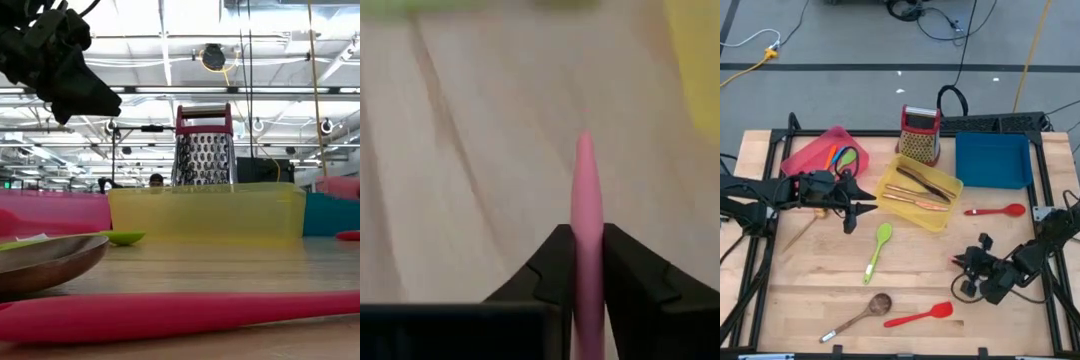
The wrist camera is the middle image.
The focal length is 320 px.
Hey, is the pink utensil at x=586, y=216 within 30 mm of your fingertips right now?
Yes
